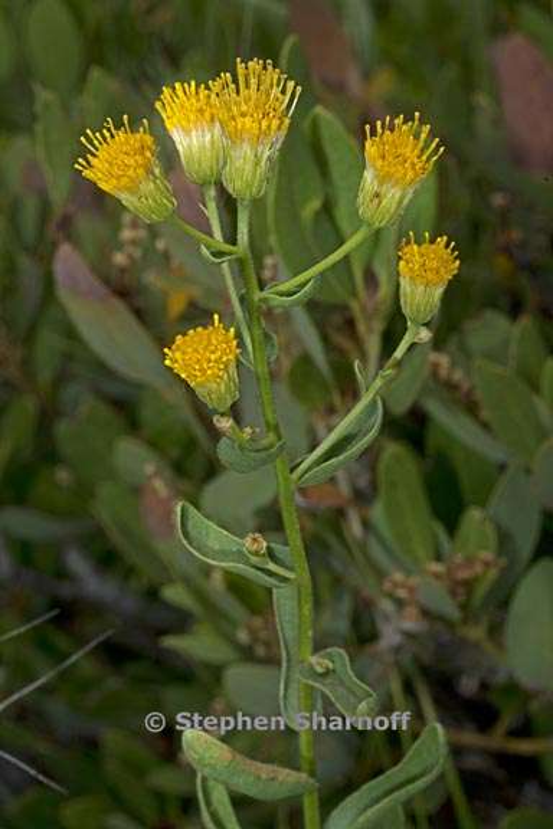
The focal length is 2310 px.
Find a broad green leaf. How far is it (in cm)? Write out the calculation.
Pixel: (115, 333)
Edges: (55, 255), (208, 444)
Size in pixels = √((208 − 55)² + (444 − 255)²) = 243 px
Physical size ≈ 4.1 cm
Distance = focal length × physical size ÷ size in pixels = 2310 × 4.1 ÷ 243 = 39.0 cm
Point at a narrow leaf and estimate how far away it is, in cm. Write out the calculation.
Pixel: (242, 770)
Edges: (183, 746), (311, 790)
Size in pixels = √((311 − 183)² + (790 − 746)²) = 135 px
Physical size ≈ 1.7 cm
Distance = focal length × physical size ÷ size in pixels = 2310 × 1.7 ÷ 135 = 29.1 cm
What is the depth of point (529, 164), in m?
0.436
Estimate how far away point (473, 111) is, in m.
0.461
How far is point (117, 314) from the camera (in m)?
0.385
